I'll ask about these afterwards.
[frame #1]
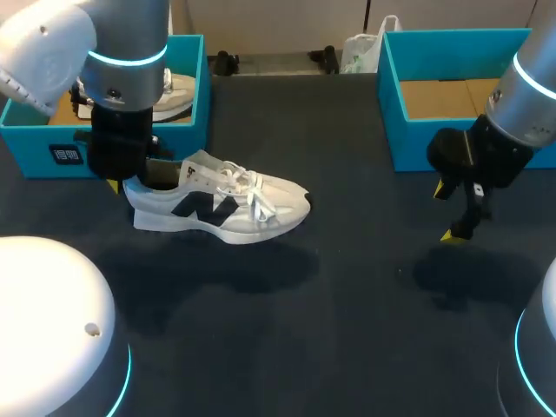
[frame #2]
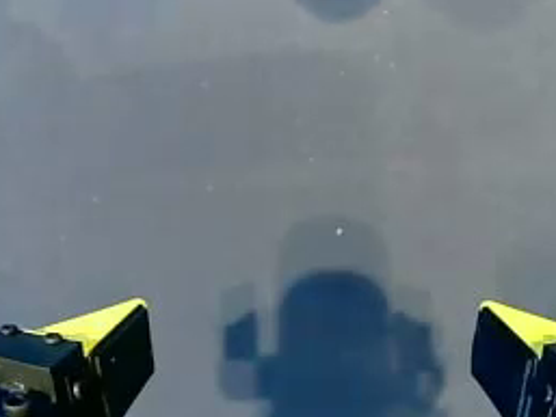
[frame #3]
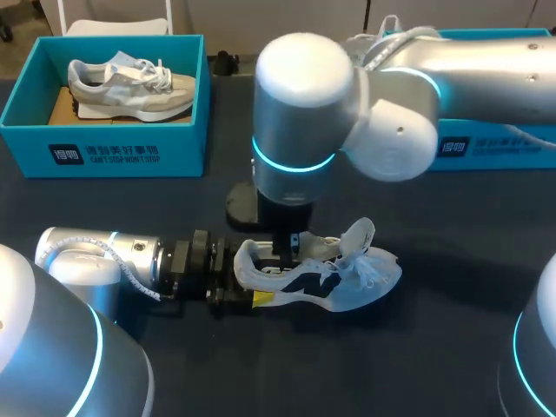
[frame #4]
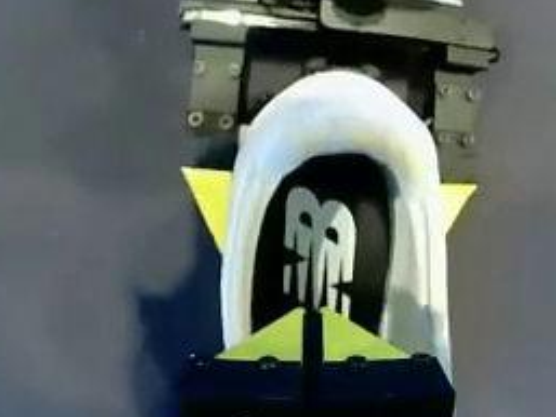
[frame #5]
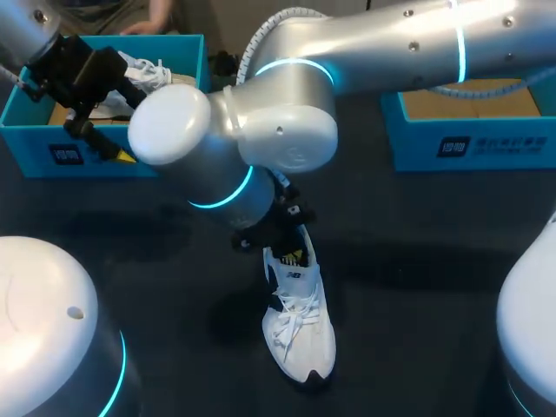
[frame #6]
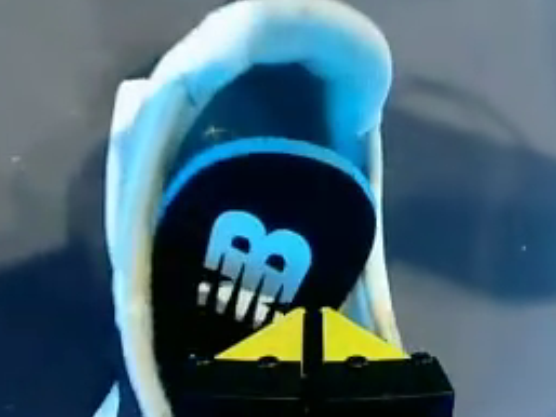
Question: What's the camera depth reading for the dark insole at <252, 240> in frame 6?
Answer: It's roughly 11.0 cm from the lens.

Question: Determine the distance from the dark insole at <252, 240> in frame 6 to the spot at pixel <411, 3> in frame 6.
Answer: Roughly 19.5 cm.

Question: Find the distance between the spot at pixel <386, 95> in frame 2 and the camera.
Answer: It's roughly 28.6 cm from the lens.

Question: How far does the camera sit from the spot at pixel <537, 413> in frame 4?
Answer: I'd say 23.7 cm.

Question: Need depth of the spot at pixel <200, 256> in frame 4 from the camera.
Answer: Its depth is about 22.8 cm.

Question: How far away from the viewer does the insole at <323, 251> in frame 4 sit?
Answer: I'd say 18.6 cm.

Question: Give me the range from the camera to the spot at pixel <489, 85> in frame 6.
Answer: 25.5 cm, roughly.

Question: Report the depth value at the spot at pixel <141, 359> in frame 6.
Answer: About 10.5 cm.

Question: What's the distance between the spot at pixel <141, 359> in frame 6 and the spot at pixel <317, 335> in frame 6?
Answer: It comes to 4.3 cm.

